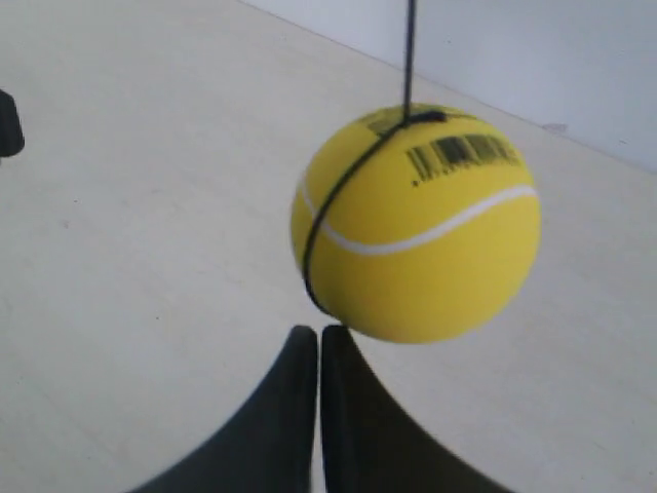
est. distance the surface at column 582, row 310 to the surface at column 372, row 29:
38.2 cm
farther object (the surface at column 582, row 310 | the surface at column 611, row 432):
the surface at column 582, row 310
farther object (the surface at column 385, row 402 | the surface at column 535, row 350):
the surface at column 535, row 350
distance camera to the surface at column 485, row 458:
26.2 cm
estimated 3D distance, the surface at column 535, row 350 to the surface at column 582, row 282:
7.8 cm
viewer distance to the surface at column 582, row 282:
35.9 cm
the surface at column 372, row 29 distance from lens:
57.3 cm
